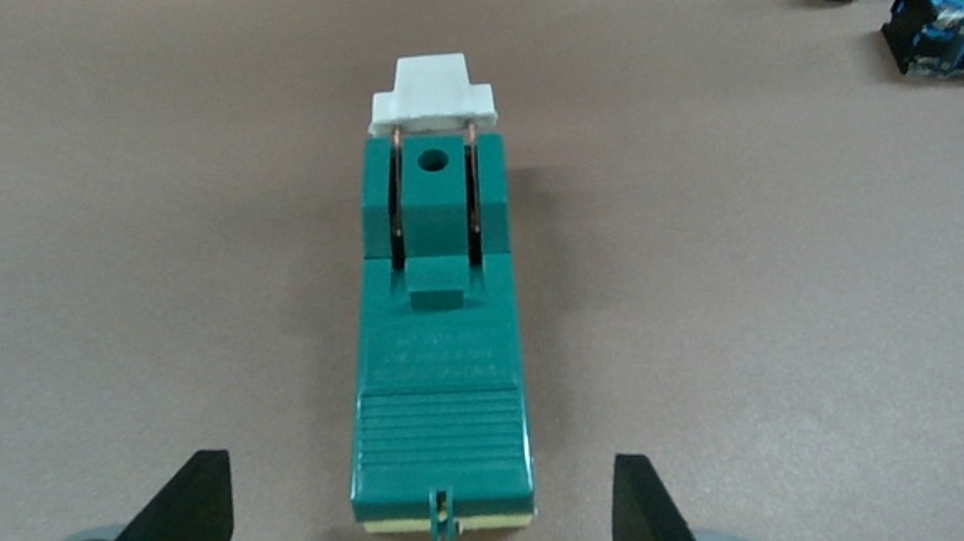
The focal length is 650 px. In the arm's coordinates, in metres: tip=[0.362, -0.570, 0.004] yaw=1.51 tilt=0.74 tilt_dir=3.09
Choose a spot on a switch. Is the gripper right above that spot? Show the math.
Switch: pixel (438, 357)
Where the gripper would land: (422, 490)
Gap right in the picture ≈ 0.004 m
Gap up in the picture ≈ 0.028 m
Picture right, in the arm's axes = (cos(yaw), sin(yaw)) = (cos(1.51), sin(1.51)) = (0.061, 0.998)
Picture up, in the arm's axes = (-sin(yaw), cos(yaw)) = (-0.998, 0.061)
Move = gap right × picture right + gap up × picture up = 0.004 × (0.061, 0.998) + 0.028 × (-0.998, 0.061) = (-0.028, 0.006) m
Goal = tip + move = (0.362, -0.570) + (-0.028, 0.006) = (0.334, -0.564) m
Length of the move = √((-0.028)² + 0.006²) = 0.029 m
Lined up (within 0.02 m)? 0.029 ≥ 0.02, so no
